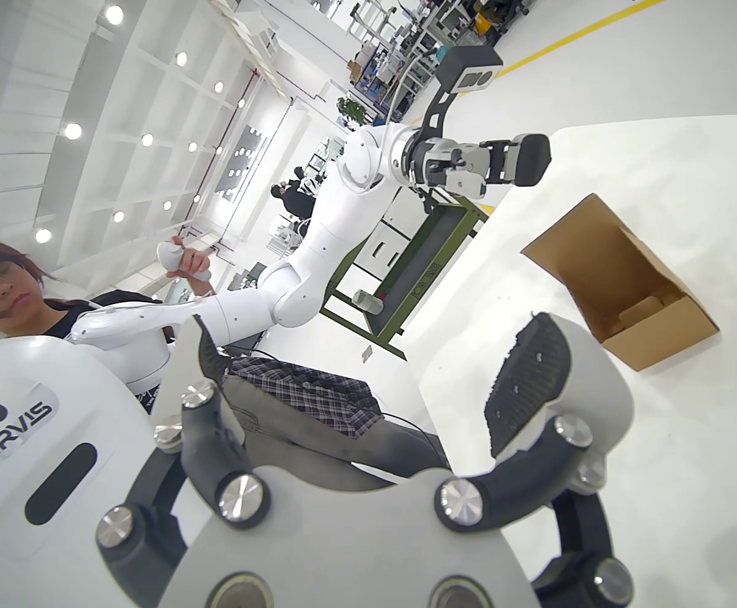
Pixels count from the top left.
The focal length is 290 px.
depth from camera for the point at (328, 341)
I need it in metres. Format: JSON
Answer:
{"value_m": 3.55}
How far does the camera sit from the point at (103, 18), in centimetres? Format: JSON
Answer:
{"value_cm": 273}
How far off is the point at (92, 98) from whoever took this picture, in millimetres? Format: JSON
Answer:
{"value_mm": 3106}
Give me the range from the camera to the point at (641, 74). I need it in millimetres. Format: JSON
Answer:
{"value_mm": 1165}
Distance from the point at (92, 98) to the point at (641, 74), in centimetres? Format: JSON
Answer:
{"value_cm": 511}
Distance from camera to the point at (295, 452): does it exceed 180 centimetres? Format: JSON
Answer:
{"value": false}
